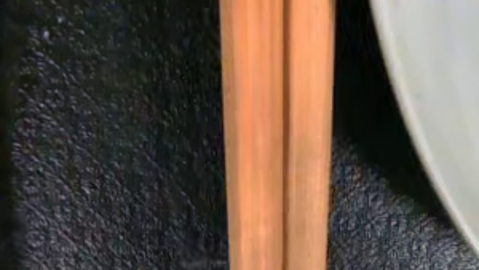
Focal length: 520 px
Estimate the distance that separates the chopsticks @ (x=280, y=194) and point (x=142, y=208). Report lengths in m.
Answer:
0.024
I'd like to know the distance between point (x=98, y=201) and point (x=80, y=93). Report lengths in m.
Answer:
0.018
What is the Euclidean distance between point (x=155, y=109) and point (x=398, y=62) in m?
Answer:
0.038
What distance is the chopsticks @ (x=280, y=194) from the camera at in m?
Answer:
0.079
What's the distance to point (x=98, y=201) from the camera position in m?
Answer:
0.088
